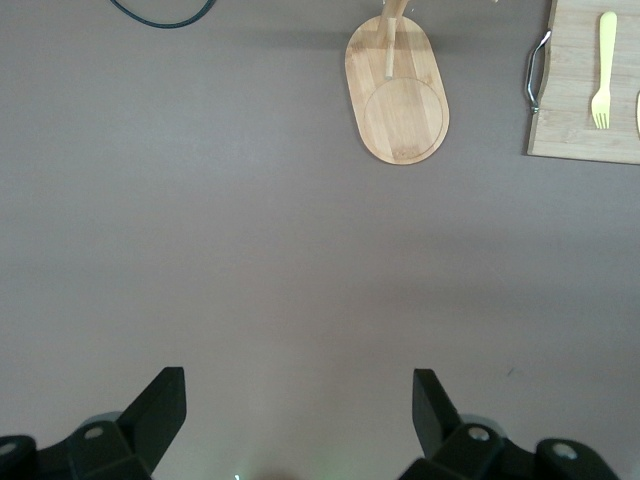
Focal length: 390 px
Operator: For this image, determine the depth of point <323, 404>.
(A) 674 millimeters
(B) 356 millimeters
(C) 1276 millimeters
Robot: A
Operator: What's the camera depth reading for point <277, 255>?
(A) 333 millimeters
(B) 2284 millimeters
(C) 1202 millimeters
(D) 632 millimeters
Robot: D
Operator: Roughly how far is point <277, 255> from point <29, 98> in the actual scene?
(A) 458 millimeters
(B) 1008 millimeters
Robot: A
Operator: Could you work out the distance between point <567, 191> and point <323, 404>?
(A) 532 millimeters
(B) 1914 millimeters
(C) 1009 millimeters
(D) 280 millimeters
Robot: A
Operator: distance camera point <29, 98>
(A) 417 millimeters
(B) 602 millimeters
(C) 869 millimeters
(D) 288 millimeters
Robot: B
